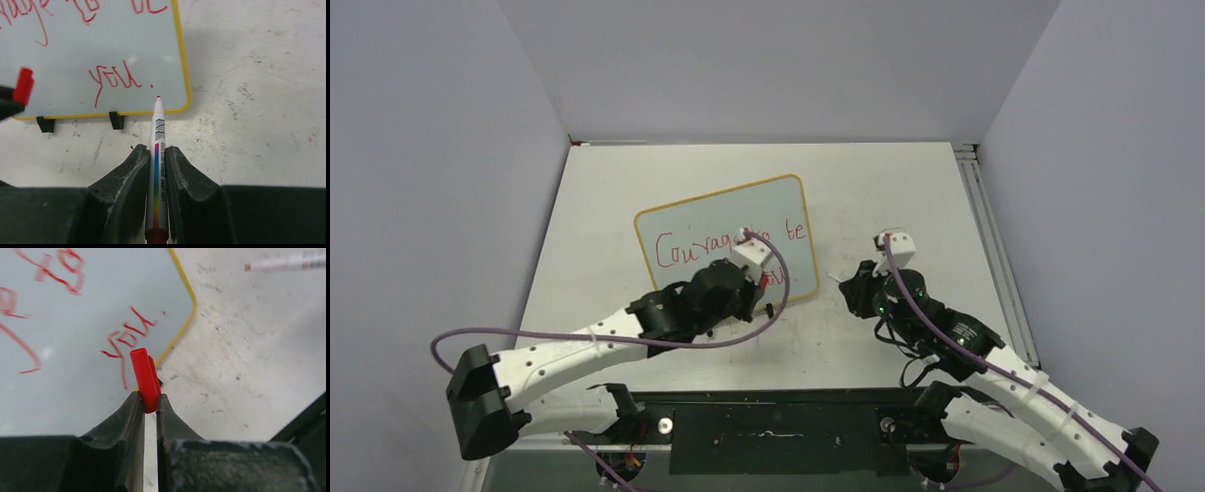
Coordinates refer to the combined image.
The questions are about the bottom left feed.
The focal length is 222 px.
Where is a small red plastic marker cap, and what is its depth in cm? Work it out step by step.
Pixel: (143, 370)
Opposite edges: (137, 382), (157, 377)
Apparent size = sqrt((157 - 137)**2 + (382 - 377)**2) = 21 px
Real size ~ 1.4 cm
Depth = focal length * real size / apparent size = 222 * 1.4 / 21 = 14.8 cm
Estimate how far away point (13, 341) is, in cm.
17.8
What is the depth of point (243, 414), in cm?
32.2
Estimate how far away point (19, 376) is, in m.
0.191
